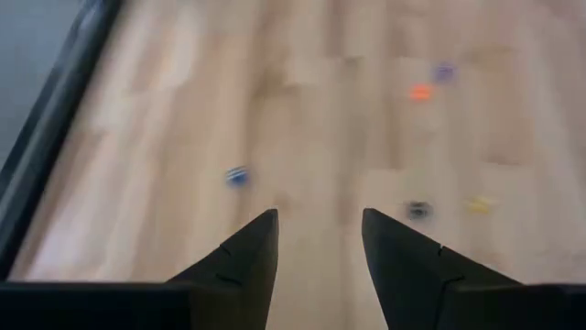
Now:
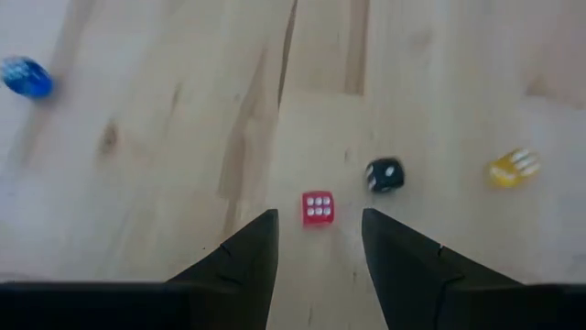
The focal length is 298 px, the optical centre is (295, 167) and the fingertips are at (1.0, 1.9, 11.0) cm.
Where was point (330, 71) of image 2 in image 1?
[382, 157]
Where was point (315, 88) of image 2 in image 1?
[376, 167]
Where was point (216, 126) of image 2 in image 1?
[331, 191]
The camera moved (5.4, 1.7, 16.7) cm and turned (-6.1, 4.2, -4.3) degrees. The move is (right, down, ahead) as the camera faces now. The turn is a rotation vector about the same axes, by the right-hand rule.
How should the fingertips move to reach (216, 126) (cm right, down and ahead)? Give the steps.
In image 1: (331, 191)
Lens distortion: small
With the camera's turn undone = (331, 191) rotated by (6.1, -4.2, 4.3) degrees = (308, 161)
Parallax in x = 308 - 216 = 92 px
Pixels from centre = 308 - 295 = 13 px
Depth = (focal length * move right - pixels from centre * move ahead) / parallax = (298 * 5.4 - 13 * 16.7) / 92 = (1609.2 - 217.1) / 92 = 1392.1 / 92 = 15.1 cm
Right of the camera = (x - centre x) * depth / focal length = (216 - 295) * 15.1 / 298 = -4.0 cm
Down from the camera = (y - centre y) * depth / focal length = (126 - 167) * 15.1 / 298 = -2.1 cm
From the fingertips = (right, down, depth) - fingertips = (-4.0, -2.1, 15.1) - (1.0, 1.9, 11.0) = (-5.0, -4.0, 4.1) cm
If I closed now, would that point be between the fingertips? no
